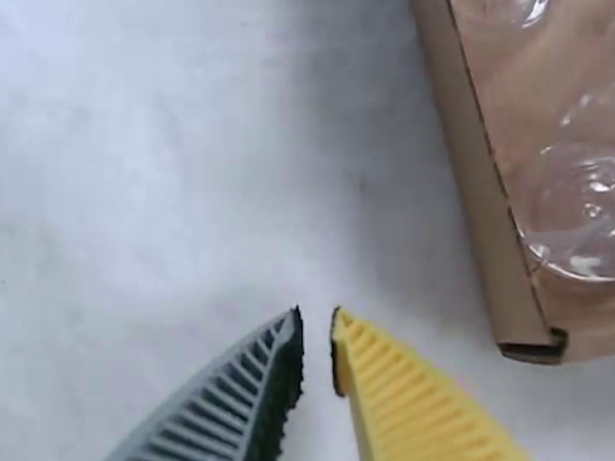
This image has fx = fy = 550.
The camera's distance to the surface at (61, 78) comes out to 18 cm.
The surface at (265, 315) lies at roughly 16 cm from the camera.
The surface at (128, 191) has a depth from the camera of 17 cm.
